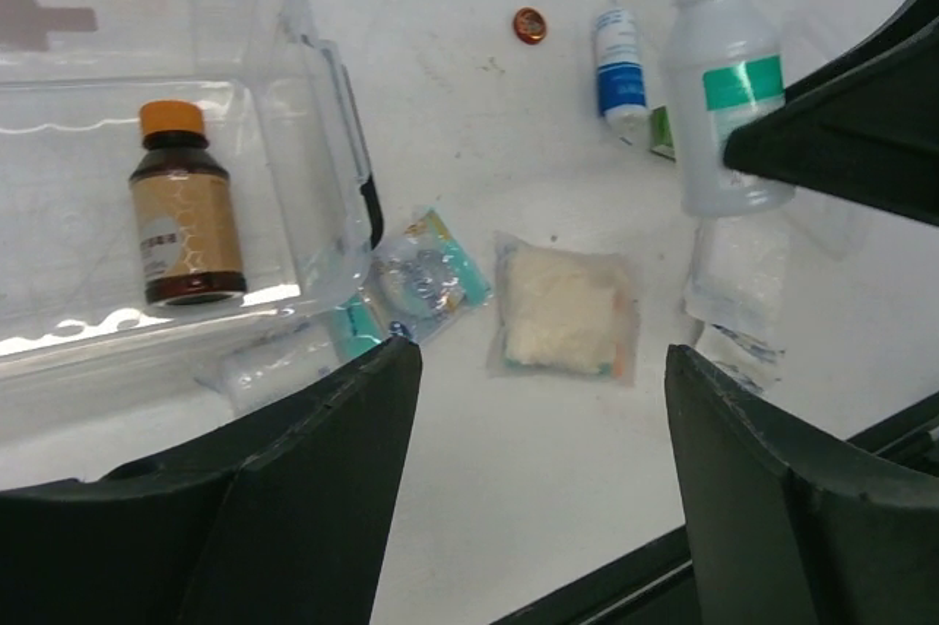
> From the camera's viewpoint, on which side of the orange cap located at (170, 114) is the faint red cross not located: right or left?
right
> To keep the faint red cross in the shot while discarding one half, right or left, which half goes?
right
